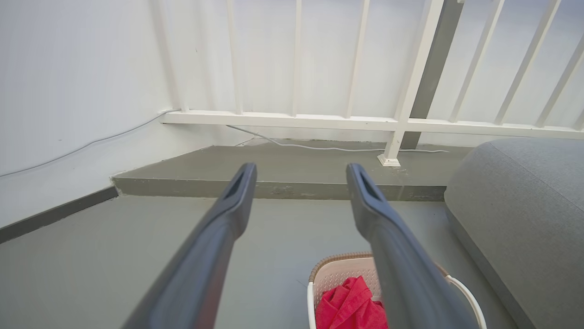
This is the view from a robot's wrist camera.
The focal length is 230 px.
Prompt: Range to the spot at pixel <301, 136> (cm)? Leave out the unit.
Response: 110.0

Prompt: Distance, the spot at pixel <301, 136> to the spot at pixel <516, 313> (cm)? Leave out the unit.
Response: 90.1

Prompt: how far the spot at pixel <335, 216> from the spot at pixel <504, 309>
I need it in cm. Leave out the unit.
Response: 47.2

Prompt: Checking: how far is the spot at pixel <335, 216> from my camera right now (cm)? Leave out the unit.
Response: 75.7

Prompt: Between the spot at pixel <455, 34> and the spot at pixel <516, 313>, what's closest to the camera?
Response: spot at pixel <516, 313>

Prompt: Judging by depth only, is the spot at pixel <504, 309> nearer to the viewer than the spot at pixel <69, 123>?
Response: Yes.

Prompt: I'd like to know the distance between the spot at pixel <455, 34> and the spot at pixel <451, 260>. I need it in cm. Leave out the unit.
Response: 82.7

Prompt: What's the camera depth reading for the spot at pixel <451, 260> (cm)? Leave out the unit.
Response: 63.1

